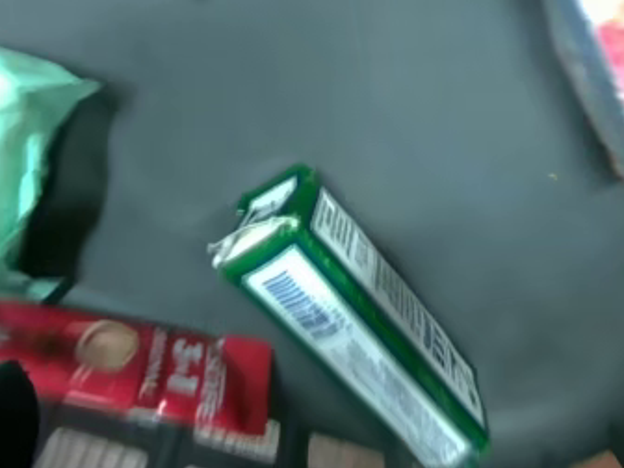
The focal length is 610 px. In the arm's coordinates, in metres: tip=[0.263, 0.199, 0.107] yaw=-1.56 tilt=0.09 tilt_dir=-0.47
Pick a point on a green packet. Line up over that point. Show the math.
Green packet: at (298, 255)
Where the gripper would land: (334, 204)
Error right in the image ≈ -0.009 m
Error up in the image ≈ -0.005 m
Image right, in the arm's axes = (cos(yaw), sin(yaw)) = (cos(-1.56), sin(-1.56)) = (0.011, -1.000)
Image up, in the arm's axes = (-sin(yaw), cos(yaw)) = (1.000, 0.011)
Move = error right · image right + error up · image up = -0.009 · (0.011, -1.000) + (-0.005) · (1.000, 0.011) = (-0.005, 0.009) m
Target = tip + move = (0.263, 0.199) + (-0.005, 0.009) = (0.258, 0.208) m
Distance to move = √((-0.005)² + 0.009²) = 0.010 m
Already lined up (within 0.02 m)? 0.010 < 0.02, so yes
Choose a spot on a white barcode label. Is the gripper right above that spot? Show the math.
White barcode label: at (338, 233)
Where the gripper would land: (334, 204)
Error right in the image ≈ 0.001 m
Error up in the image ≈ -0.008 m
Image right, in the arm's axes = (cos(yaw), sin(yaw)) = (cos(-1.56), sin(-1.56)) = (0.011, -1.000)
Image up, in the arm's axes = (-sin(yaw), cos(yaw)) = (1.000, 0.011)
Move = error right · image right + error up · image up = 0.001 · (0.011, -1.000) + (-0.008) · (1.000, 0.011) = (-0.008, -0.001) m
Target = tip + move = (0.263, 0.199) + (-0.008, -0.001) = (0.255, 0.198) m
Distance to move = √((-0.008)² + (-0.001)²) = 0.008 m
Lined up (within 0.02 m)? 0.008 < 0.02, so yes
